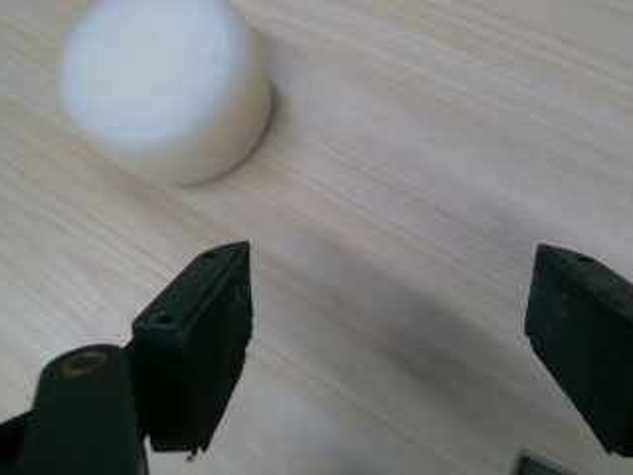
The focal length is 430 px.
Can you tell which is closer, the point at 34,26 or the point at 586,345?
the point at 586,345

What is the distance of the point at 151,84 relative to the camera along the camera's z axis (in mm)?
134

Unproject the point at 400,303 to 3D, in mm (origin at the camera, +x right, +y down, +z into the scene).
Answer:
(28, 22, 141)

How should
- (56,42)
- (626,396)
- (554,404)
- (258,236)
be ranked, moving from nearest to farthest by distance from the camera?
(626,396) → (554,404) → (258,236) → (56,42)

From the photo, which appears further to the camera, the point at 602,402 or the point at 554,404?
the point at 554,404

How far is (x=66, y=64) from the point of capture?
0.142 meters

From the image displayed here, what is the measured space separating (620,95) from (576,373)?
11.5 centimetres

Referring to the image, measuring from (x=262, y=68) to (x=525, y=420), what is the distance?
0.458 feet

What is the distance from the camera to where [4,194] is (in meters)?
0.179

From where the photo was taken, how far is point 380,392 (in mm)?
136

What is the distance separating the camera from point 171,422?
7.0 cm

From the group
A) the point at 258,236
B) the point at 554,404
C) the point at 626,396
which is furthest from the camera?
the point at 258,236

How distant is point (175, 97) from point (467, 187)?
0.099m

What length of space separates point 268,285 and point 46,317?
83 mm

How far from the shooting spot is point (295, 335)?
0.145 metres

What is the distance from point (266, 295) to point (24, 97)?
0.450ft

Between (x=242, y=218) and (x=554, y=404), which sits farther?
(x=242, y=218)

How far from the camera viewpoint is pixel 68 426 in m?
0.054

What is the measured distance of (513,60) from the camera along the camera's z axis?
153 mm

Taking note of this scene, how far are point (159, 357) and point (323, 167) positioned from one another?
103mm

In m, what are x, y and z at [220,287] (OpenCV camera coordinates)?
(-0.017, 0.009, 0.080)

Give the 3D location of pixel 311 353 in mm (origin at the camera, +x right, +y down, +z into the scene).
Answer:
(-1, 38, 142)

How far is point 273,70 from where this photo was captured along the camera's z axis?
17.0 centimetres
